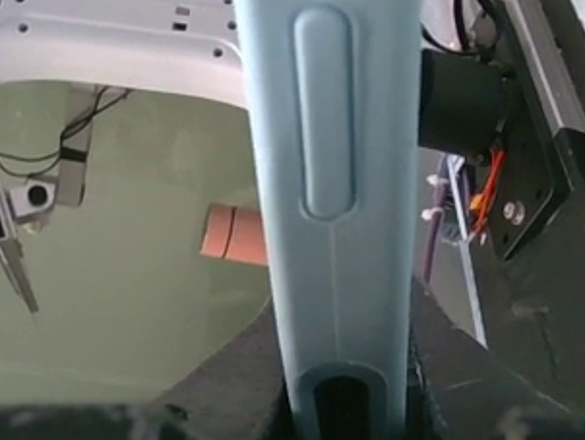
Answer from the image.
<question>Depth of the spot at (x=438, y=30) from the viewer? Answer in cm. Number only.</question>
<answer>65.2</answer>
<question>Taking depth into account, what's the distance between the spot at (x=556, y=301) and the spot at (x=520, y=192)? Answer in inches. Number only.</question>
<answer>2.9</answer>
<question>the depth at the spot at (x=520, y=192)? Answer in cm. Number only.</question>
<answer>43.4</answer>
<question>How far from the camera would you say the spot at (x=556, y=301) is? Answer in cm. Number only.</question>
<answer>38.8</answer>
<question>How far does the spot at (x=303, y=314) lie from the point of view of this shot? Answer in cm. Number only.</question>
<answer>7.3</answer>
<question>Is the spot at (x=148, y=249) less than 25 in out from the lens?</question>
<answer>no</answer>
